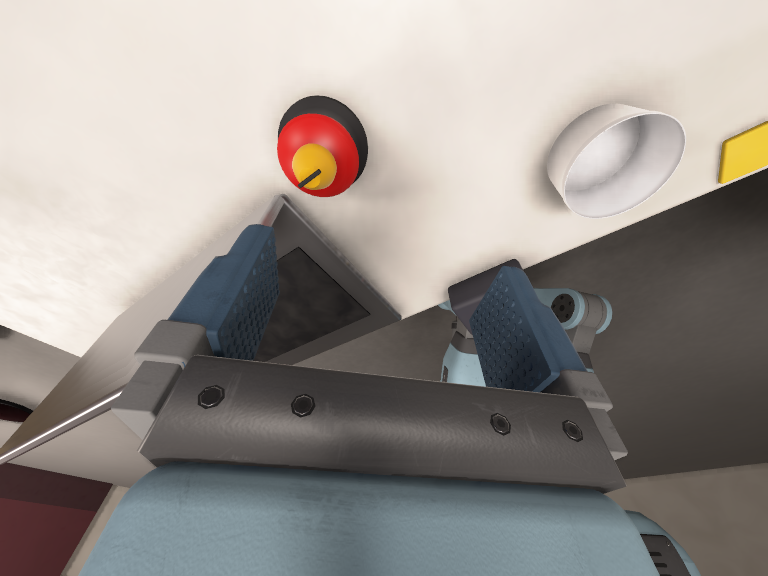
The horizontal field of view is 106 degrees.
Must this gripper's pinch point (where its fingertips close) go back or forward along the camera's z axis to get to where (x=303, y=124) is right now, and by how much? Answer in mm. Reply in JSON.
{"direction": "forward", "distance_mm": 154}

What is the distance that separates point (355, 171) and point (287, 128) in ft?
0.256

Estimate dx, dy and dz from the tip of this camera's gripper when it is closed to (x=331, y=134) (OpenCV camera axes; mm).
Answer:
(-53, -150, 159)

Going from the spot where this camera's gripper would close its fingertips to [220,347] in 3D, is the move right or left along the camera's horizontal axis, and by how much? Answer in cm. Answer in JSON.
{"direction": "left", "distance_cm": 4.5}

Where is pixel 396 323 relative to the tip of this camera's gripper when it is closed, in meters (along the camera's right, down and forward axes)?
(0.073, 0.212, 1.569)

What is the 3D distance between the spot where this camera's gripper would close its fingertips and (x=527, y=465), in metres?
0.087

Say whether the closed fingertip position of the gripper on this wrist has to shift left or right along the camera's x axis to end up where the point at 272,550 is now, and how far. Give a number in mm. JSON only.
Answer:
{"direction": "left", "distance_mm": 17}

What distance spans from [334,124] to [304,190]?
3.14 inches

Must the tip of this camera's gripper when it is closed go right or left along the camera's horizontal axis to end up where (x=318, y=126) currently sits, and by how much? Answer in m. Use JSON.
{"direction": "left", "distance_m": 0.065}

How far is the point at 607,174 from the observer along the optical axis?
36.0 centimetres

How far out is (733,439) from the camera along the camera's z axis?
288.5 centimetres

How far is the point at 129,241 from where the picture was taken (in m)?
0.443

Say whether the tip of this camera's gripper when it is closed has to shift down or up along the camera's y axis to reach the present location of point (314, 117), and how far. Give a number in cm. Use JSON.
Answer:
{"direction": "up", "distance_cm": 16.4}

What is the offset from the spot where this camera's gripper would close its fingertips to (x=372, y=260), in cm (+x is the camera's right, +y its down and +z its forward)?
(-1.9, -4.0, 33.0)

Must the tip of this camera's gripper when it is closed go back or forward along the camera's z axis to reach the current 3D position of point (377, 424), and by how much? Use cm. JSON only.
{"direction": "back", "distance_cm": 7.2}

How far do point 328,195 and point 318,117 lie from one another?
80 mm

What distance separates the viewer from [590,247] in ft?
4.292

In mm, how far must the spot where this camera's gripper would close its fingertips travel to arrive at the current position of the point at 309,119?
234

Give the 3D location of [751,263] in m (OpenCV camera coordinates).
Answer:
(1.725, -0.115, 1.359)

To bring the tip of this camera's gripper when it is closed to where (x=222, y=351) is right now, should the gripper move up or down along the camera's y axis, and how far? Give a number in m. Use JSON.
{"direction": "down", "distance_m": 0.021}
